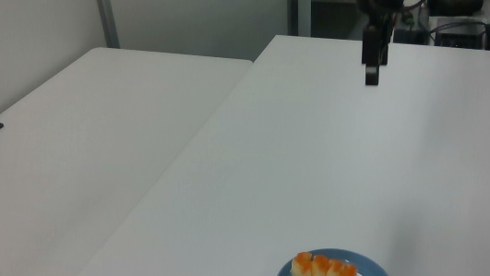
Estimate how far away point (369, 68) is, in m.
0.93
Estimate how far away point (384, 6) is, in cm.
89.0
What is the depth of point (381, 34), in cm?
91.8
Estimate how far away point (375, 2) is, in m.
0.89
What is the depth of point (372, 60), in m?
0.91
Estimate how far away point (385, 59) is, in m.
1.02
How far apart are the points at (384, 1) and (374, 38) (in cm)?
5.9
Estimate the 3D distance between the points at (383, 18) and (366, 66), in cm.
8.1
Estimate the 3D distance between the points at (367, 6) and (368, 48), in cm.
6.8
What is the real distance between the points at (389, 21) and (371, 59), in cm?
8.9
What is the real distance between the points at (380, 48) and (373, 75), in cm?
4.4
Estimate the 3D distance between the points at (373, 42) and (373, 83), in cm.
7.6
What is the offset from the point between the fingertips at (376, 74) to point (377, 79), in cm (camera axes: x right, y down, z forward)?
-1.0, 1.9, -4.7
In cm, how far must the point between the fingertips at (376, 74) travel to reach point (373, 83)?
5.5
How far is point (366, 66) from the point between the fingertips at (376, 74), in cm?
6.0
